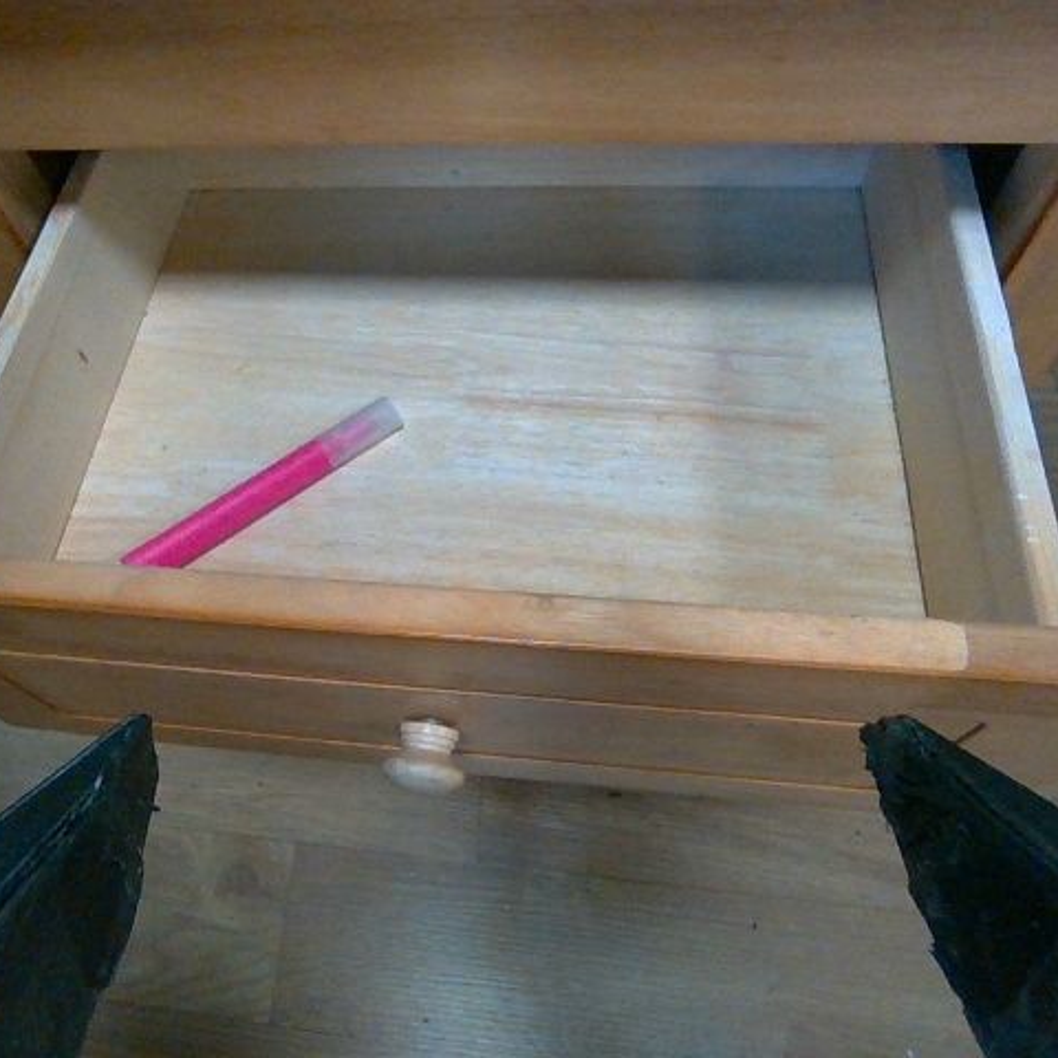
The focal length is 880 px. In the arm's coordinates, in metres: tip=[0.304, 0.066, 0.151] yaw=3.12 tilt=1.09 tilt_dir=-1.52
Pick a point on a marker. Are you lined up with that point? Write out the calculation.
Marker: pixel (263, 492)
Where the gripper would land, going straight down: (548, 1021)
Error right in the image ≈ -0.098 m
Error up in the image ≈ 0.162 m
Image right, in the arm's axes = (cos(yaw), sin(yaw)) = (cos(3.12), sin(3.12)) = (-1.000, 0.022)
Image up, in the arm's axes = (-sin(yaw), cos(yaw)) = (-0.022, -1.000)
Move = error right · image right + error up · image up = -0.098 · (-1.000, 0.022) + 0.162 · (-0.022, -1.000) = (0.094, -0.164) m
Goal = tip + move = (0.304, 0.066) + (0.094, -0.164) = (0.398, -0.098) m
Distance to move = √(0.094² + (-0.164)²) = 0.189 m
Lined up (within 0.02 m)? 0.189 ≥ 0.02, so no
